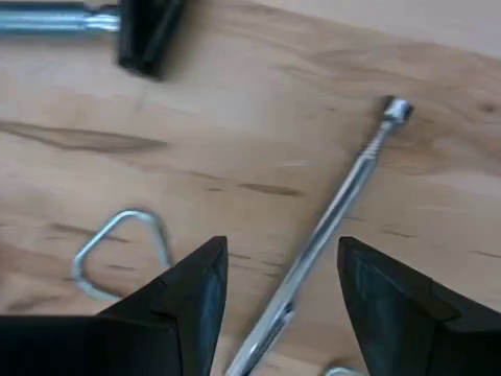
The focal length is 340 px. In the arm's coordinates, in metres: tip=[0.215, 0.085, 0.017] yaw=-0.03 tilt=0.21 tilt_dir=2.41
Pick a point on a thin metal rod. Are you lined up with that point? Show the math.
Thin metal rod: at (334, 226)
Going straight down, the gripper lands at: (289, 220)
Error right in the image ≈ 0.018 m
Error up in the image ≈ -0.001 m
Image right, in the arm's axes = (cos(yaw), sin(yaw)) = (cos(-0.03), sin(-0.03)) = (1.000, -0.030)
Image up, in the arm's axes = (-sin(yaw), cos(yaw)) = (0.030, 1.000)
Move = error right * image right + error up * image up = 0.018 * (1.000, -0.030) + (-0.001) * (0.030, 1.000) = (0.018, -0.002) m
Goal = tip + move = (0.215, 0.085) + (0.018, -0.002) = (0.233, 0.083) m
Length of the move = sqrt(0.018^2 + (-0.002)^2) = 0.018 m
Lined up (within 0.02 m)? 0.018 < 0.02, so yes
